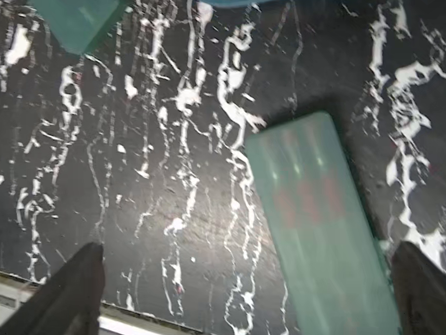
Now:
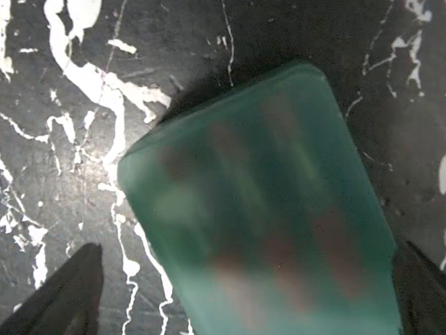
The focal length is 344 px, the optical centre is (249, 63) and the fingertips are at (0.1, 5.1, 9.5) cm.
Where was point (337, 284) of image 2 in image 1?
[330, 208]
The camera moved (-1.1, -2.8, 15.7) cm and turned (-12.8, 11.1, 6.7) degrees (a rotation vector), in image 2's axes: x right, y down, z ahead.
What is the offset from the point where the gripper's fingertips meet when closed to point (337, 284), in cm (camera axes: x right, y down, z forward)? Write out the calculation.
In image 1: (330, 208)
Lens distortion: small
Without the rotation = (330, 208) rotated by (12.8, -11.1, -6.7) degrees = (270, 116)
Parallax in y = 116 - 284 = -168 px
Pixels from centre = 116 - 63 = 53 px
Depth = (focal length * move down - pixels from centre * move ahead) / parallax = (344 * (-2.8) - 53 * 15.7) / (-168) = (-963.2 - 832.1) / (-168) = -1795.3 / (-168) = 10.7 cm
Right of the camera: about 2.7 cm
Down from the camera: about 6.4 cm
From the fingertips = (right, down, depth) - fingertips = (2.7, 6.4, 10.7) - (0.1, 5.1, 9.5) = (2.6, 1.3, 1.2) cm
Is that point where the fingertips would close? maybe
